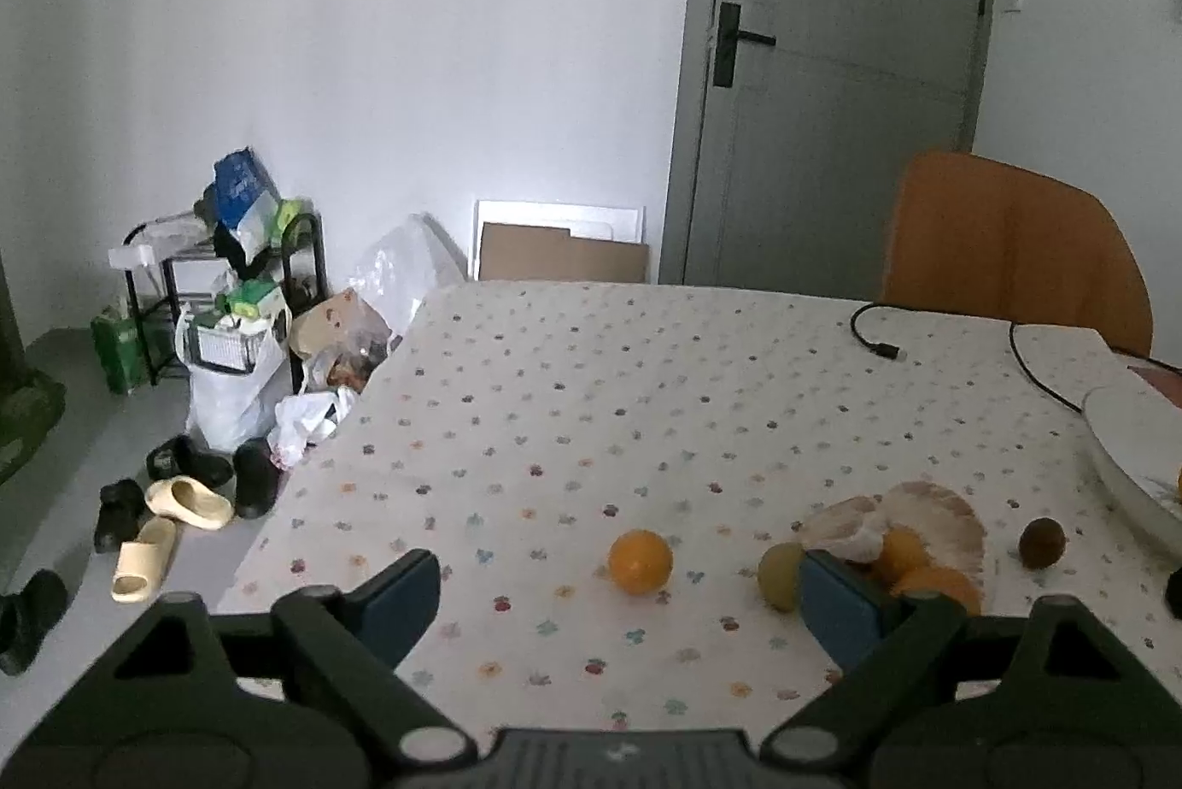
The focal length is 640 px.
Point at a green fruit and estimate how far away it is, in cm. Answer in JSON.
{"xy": [779, 577], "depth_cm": 23.5}
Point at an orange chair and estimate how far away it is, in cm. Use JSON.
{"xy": [1012, 239], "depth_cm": 73.4}
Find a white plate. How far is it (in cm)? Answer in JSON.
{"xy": [1140, 453], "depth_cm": 35.1}
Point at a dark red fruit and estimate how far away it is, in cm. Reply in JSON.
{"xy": [1042, 543], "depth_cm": 25.9}
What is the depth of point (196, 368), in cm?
134.7
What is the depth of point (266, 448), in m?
1.378
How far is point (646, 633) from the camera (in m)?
0.229
